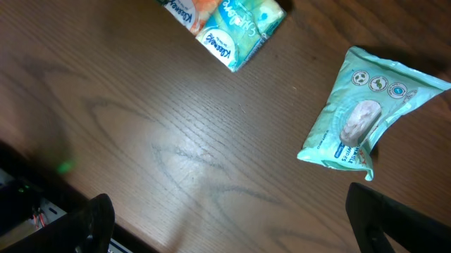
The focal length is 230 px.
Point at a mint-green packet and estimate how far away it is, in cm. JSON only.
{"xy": [375, 79], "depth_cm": 20.1}
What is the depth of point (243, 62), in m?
0.226
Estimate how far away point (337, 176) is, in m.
0.260
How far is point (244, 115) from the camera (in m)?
0.264
